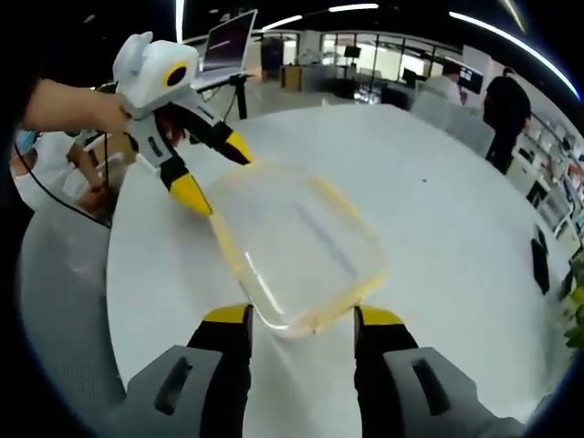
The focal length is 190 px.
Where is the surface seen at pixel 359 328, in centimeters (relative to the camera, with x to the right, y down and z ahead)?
(2.9, 5.1, 8.0)

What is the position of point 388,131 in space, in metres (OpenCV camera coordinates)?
(0.269, -0.276, 0.501)

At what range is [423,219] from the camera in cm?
26.0

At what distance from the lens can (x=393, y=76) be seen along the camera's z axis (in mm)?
3570

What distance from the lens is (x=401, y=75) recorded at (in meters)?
3.350

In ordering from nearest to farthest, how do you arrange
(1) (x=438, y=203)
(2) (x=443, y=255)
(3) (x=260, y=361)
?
(3) (x=260, y=361)
(2) (x=443, y=255)
(1) (x=438, y=203)

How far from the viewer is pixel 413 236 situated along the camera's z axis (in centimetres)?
23.7

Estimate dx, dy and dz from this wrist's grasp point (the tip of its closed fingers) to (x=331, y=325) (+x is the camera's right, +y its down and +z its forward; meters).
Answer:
(0.019, 0.043, 0.038)

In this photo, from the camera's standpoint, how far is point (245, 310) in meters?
0.095

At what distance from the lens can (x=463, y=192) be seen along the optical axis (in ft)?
1.055

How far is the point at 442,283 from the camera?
188mm

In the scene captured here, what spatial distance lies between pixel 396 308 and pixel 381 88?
17.145 feet

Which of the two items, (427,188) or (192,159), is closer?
(427,188)

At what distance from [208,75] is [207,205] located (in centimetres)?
69.8

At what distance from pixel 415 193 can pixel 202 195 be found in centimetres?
32.9

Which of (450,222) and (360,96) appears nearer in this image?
(450,222)

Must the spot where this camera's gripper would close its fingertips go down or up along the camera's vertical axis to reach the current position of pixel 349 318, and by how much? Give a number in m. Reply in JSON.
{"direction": "down", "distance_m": 0.040}

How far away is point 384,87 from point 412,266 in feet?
17.131

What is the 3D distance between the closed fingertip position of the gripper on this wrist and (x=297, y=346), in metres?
0.065

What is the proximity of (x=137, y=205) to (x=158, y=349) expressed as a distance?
27.3 cm

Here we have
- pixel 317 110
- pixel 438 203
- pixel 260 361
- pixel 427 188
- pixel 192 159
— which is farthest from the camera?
pixel 317 110

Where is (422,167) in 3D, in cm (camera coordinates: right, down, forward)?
(28.1, -12.6, 37.0)

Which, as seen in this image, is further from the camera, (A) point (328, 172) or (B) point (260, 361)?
(A) point (328, 172)

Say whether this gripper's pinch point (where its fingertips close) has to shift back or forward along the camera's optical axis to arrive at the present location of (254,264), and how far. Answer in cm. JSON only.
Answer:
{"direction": "forward", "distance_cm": 5.3}

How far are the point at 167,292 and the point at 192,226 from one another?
10.0 cm

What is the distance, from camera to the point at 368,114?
613 millimetres

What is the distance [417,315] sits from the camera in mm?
166
